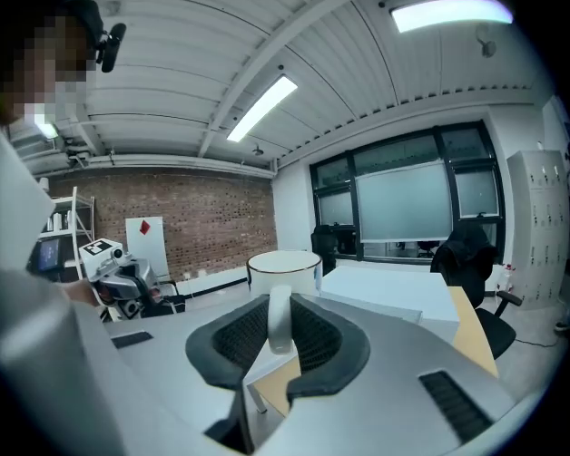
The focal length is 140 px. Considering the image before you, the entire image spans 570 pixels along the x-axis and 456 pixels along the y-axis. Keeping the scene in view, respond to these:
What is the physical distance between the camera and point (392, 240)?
2.203 metres

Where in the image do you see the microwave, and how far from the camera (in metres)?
(382,288), 0.383 metres

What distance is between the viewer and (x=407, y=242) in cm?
205.8

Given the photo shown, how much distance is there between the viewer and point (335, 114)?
1815 mm

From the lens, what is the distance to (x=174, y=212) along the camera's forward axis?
7.116 feet

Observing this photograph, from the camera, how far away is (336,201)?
295.3 cm

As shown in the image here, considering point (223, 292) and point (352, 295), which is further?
point (223, 292)

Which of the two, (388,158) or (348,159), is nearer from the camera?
(388,158)

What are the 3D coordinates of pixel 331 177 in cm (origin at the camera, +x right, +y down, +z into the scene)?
(108.4, -117.3, 299.1)

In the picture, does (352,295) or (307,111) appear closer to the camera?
(352,295)

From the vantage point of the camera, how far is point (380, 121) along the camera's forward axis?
1647 mm

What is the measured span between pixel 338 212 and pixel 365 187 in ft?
2.606

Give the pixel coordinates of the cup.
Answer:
(284, 266)

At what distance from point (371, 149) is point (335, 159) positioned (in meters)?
0.807

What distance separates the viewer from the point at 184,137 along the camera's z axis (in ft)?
6.020

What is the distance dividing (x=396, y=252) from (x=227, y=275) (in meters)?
3.480

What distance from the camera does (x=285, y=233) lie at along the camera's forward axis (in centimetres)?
364.5

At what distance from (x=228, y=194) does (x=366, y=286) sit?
3.112 m

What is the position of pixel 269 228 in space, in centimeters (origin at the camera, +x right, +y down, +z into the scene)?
(-42.9, 2.5, 369.0)
